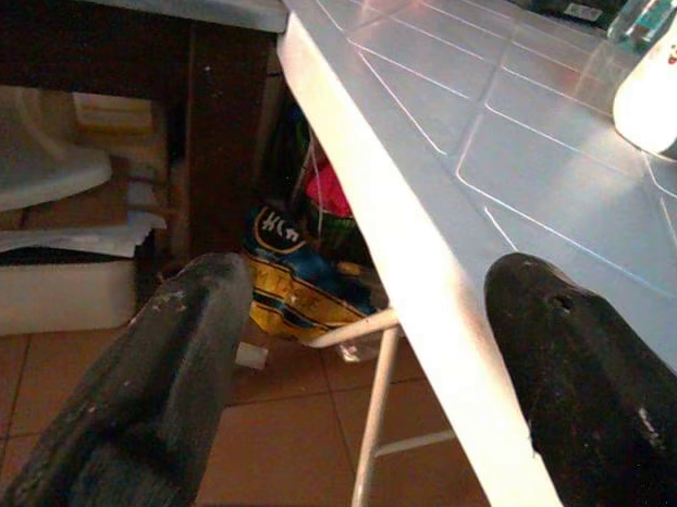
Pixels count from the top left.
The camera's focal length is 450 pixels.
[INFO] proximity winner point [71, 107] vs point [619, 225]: point [619, 225]
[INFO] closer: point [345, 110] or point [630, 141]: point [345, 110]
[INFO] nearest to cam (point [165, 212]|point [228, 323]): point [228, 323]
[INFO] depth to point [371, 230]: 22 cm
